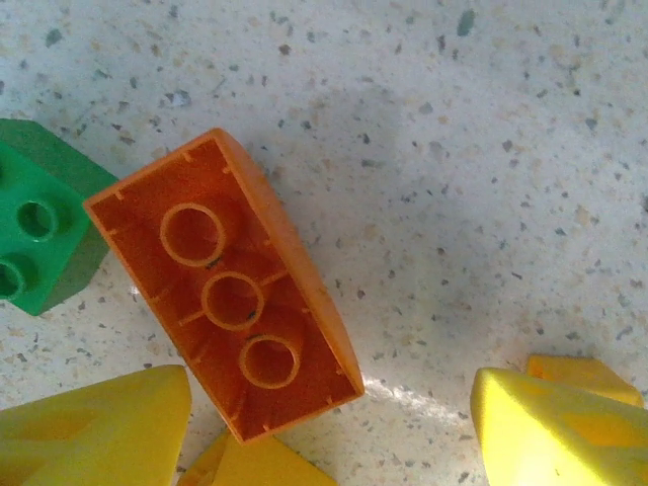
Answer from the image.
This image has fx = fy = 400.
1. Hey, can you tell whether the gripper is left or right of the green studded brick @ (35, 234) in this picture?
Right.
2. With the upturned orange brick @ (228, 289) as the goal, is the required motion of the green studded brick @ (35, 234) to the left or to the right in the image?
Right.
3. Considering only up and down in the image, which one takes the gripper away from the green studded brick @ (35, 234)?
Down.
